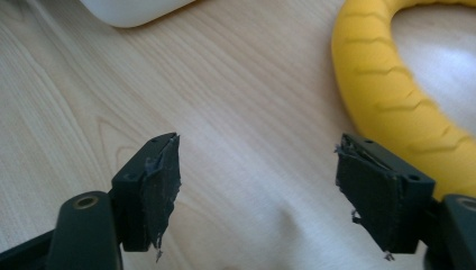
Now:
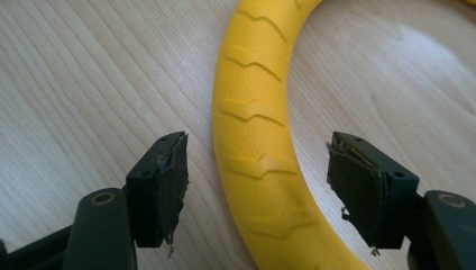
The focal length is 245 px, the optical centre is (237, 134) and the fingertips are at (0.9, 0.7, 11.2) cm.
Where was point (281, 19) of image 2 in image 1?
[384, 14]
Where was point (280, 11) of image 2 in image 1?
[381, 8]
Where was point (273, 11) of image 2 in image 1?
[378, 8]
